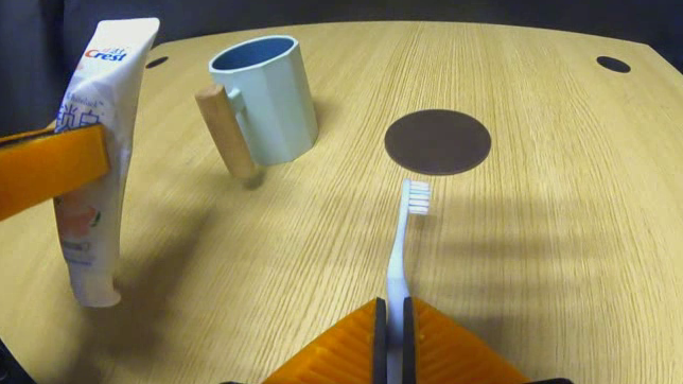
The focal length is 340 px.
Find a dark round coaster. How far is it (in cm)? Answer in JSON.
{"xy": [435, 139], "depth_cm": 28.9}
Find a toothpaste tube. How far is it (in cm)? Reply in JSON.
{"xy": [105, 91], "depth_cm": 11.5}
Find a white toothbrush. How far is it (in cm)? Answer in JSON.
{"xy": [412, 189], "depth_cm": 20.1}
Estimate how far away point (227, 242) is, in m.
0.218
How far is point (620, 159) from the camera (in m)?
0.252
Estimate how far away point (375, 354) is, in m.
0.095
